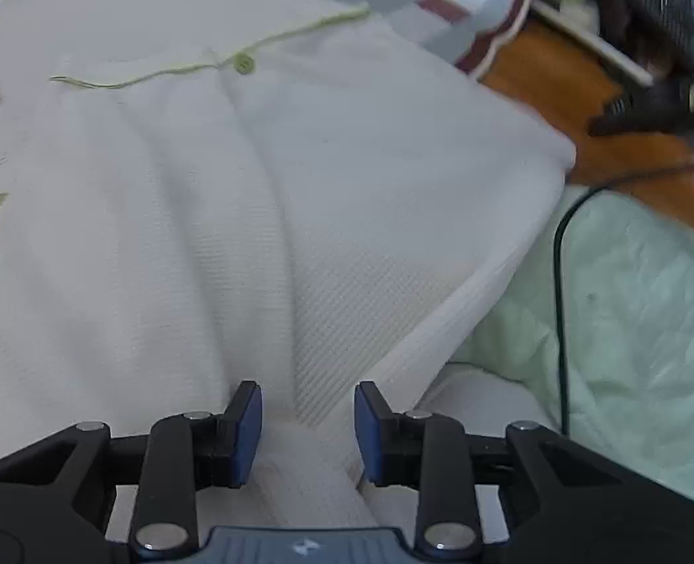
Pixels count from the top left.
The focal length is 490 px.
Compute the depth of the spot at pixel 416,132 in camera coordinates. [mm]
=> Roughly 350 millimeters from the viewpoint.
distance from camera to the spot at pixel 607,477? [mm]
=> I'd estimate 75 millimeters.
distance camera the spot at pixel 187,440
[mm]
=> Roughly 89 millimeters.
How far away does the spot at pixel 515,24 sit from the point where this was shot? [mm]
=> About 538 millimeters.
So how far is the spot at pixel 187,440 from the spot at pixel 416,132? [mm]
=> 307 millimeters
Looking at this photo, would you say the spot at pixel 339,74 is nearer to the camera than the spot at pixel 541,385? Reply YES or NO.
=> NO
Estimate how far from the lens the spot at pixel 535,362 is. [mm]
=> Around 258 millimeters.
dist the spot at pixel 541,385 to the spot at pixel 515,24? [mm]
=> Just about 483 millimeters.
